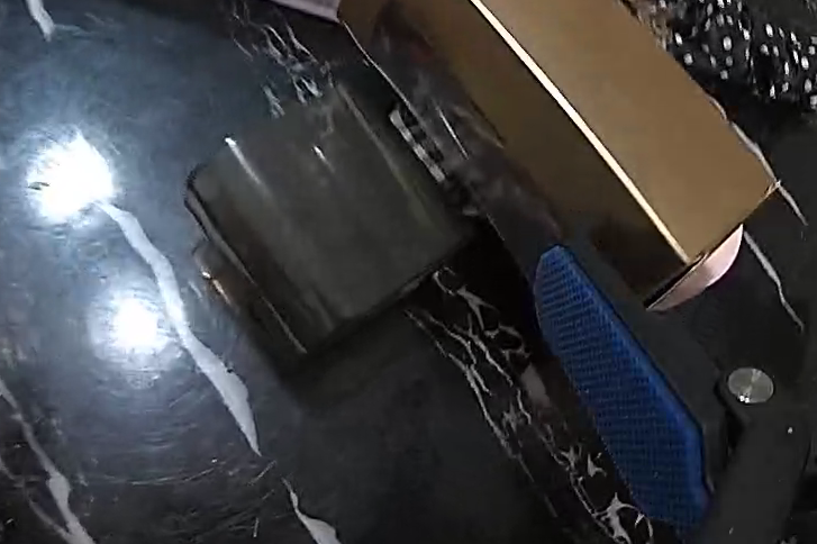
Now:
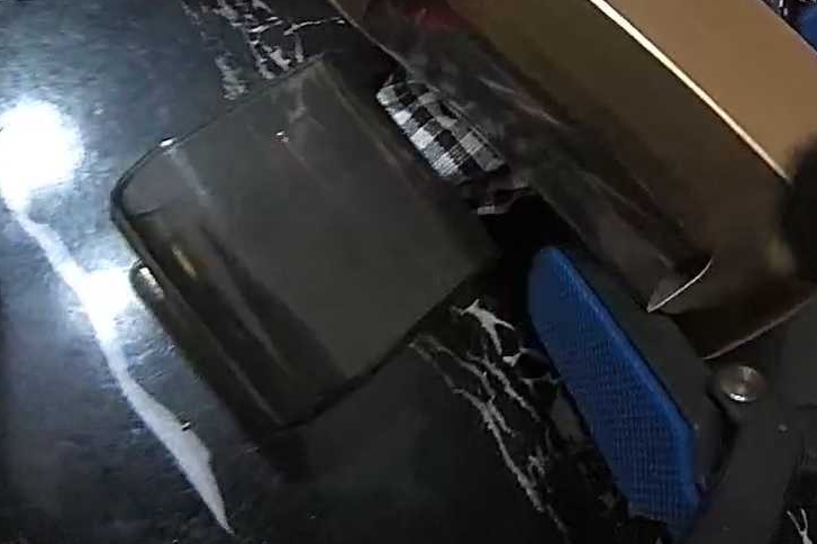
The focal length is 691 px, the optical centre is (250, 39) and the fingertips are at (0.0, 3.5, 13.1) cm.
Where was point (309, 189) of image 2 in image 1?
[336, 189]
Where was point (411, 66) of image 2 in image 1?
[411, 103]
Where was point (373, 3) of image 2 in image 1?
[386, 52]
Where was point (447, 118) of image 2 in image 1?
[437, 140]
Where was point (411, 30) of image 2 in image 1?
[412, 75]
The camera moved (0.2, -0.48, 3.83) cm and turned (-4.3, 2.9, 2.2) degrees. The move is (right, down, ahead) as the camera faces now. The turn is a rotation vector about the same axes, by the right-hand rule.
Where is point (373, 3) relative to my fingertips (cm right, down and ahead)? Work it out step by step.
Same point in image 1: (386, 52)
Lens distortion: small
With the camera's turn undone = (386, 52) rotated by (4.3, -2.9, -2.2) degrees = (350, -4)
Disparity in x = 350 - 373 = -23 px
Pixels from centre = 350 - 250 = 100 px
Depth = (focal length * move right - pixels from centre * move ahead) / disparity = (691 * 0.2 - 100 * 3.83) / (-23) = (138.2 - 383) / (-23) = -244.8 / (-23) = 10.6 cm
Right of the camera = (x - centre x) * depth / focal length = (373 - 250) * 10.6 / 691 = 1.9 cm
Down from the camera = (y - centre y) * depth / focal length = (3 - 39) * 10.6 / 691 = -0.6 cm
From the fingertips = (right, down, depth) - fingertips = (1.9, -0.6, 10.6) - (0.0, 3.5, 13.1) = (1.9, -4.1, -2.5) cm
Would closing now pinch that exact spot? no
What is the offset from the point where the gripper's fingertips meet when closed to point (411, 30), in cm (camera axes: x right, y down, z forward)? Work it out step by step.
Same point in image 1: (412, 75)
Lens distortion: too large to triangulate
Depth by eye ≈ 11.1 cm
Right of the camera = (x - centre x) * depth / focal length = (411 - 250) * 11.1 / 691 = 2.6 cm
Down from the camera = (y - centre y) * depth / focal length = (30 - 39) * 11.1 / 691 = -0.1 cm
From the fingertips = (right, down, depth) - fingertips = (2.6, -0.1, 11.1) - (0.0, 3.5, 13.1) = (2.6, -3.6, -2.0) cm
Would closing now pinch that exact spot? no
